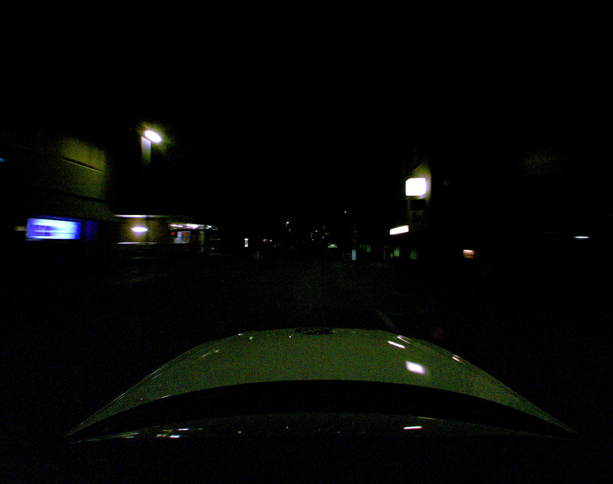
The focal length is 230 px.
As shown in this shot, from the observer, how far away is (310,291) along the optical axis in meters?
7.09

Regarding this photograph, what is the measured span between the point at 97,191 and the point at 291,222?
3470cm

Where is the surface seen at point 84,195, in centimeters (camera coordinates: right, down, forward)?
(-901, -178, 912)

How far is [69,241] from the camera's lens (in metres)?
10.1

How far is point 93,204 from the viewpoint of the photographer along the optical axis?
30.6 ft

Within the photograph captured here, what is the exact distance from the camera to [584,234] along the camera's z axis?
4.74 m

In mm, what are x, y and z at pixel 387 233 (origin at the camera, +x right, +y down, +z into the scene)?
(6216, -604, 18608)

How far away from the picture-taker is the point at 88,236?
10067 mm

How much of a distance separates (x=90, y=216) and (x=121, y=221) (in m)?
1.24

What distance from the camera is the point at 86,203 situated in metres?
9.04

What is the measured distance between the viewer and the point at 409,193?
13.7m

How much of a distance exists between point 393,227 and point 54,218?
1755 cm

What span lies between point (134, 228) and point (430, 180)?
2319cm

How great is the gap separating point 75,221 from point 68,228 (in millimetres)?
348

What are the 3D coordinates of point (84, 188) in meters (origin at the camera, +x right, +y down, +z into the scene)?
(-8.98, -2.03, 9.11)

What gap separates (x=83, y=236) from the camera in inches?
396

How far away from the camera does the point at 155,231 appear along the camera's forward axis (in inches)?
786

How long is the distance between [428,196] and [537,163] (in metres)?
6.38
